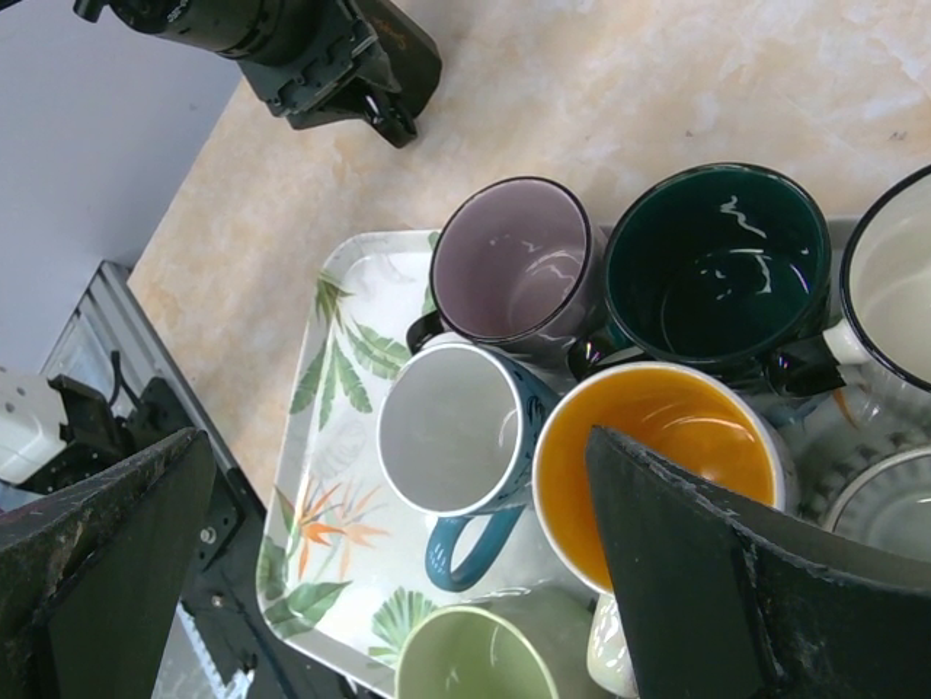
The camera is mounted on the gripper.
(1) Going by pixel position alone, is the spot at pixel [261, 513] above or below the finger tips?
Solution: The spot at pixel [261, 513] appears below the finger tips in the image.
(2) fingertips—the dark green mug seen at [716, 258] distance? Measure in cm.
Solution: The fingertips are 25.5 cm from the dark green mug seen at [716, 258].
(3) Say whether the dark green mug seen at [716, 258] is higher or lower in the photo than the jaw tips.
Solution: The dark green mug seen at [716, 258] is higher in the photo.
